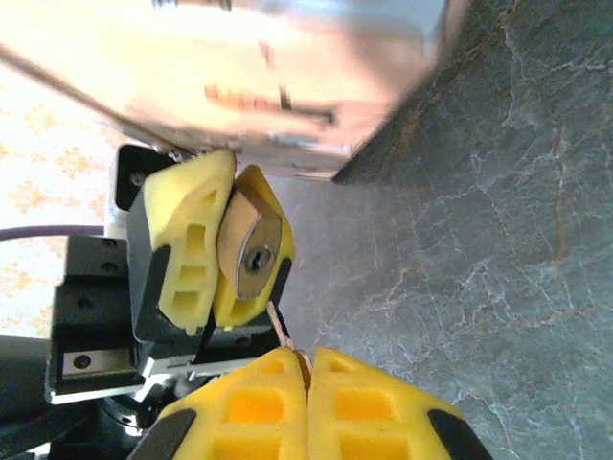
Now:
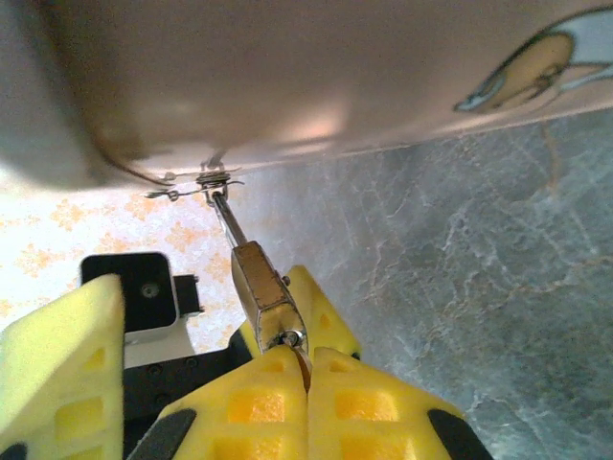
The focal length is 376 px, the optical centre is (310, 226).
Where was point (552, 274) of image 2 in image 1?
[540, 316]
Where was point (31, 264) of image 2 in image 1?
[24, 200]
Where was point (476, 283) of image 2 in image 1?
[483, 312]
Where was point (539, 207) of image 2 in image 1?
[543, 272]
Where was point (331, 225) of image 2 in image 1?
[359, 245]
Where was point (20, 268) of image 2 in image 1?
[12, 201]
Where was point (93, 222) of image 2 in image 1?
[96, 177]
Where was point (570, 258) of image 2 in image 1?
[555, 307]
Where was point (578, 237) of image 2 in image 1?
[564, 295]
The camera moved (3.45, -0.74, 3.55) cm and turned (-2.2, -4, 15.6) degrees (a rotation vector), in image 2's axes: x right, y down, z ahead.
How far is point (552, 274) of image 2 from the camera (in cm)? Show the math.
Match in image 1: (540, 316)
Lens distortion: small
With the camera's turn undone = (540, 316) rotated by (2.2, 4, -15.6) degrees = (591, 234)
Shift in y = 234 - 274 = -40 px
Pixels from centre = 234 - 226 = 8 px
Depth = (focal length * move down - pixels from centre * move ahead) / shift = (376 * (-0.74) - 8 * 3.55) / (-40) = (-278.24 - 28.4) / (-40) = -306.64 / (-40) = 7.7 cm
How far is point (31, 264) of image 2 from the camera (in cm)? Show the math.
Match in image 1: (24, 200)
Lens distortion: small
With the camera's turn undone = (24, 200) rotated by (2.2, 4, -15.6) degrees = (65, 258)
Shift in x = 65 - 31 = 34 px
Pixels from centre = 65 - 310 = -245 px
Depth = (focal length * move right - pixels from centre * move ahead) / shift = (376 * 3.45 - (-245) * 3.55) / 34 = (1297.2 - (-869.75)) / 34 = 2166.95 / 34 = 63.7 cm
